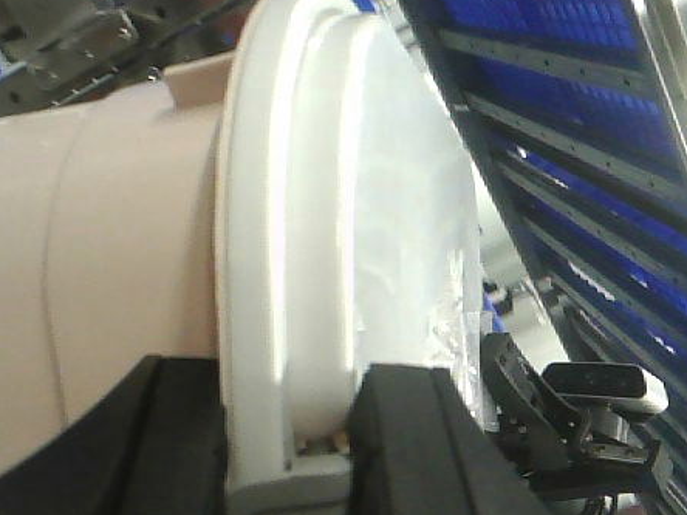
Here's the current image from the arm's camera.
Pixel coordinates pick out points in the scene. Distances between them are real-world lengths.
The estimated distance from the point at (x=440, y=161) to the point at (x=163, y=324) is 8.9cm.
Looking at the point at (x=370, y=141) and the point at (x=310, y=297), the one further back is the point at (x=370, y=141).
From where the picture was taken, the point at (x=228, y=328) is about 9.9cm away.
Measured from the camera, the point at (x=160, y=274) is 11.7cm away.
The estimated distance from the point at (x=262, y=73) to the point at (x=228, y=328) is 3.9cm.
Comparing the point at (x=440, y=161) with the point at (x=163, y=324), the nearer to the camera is the point at (x=163, y=324).
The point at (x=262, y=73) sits 11.2cm from the camera.
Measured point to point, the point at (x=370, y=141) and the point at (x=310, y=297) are 4.0cm apart.
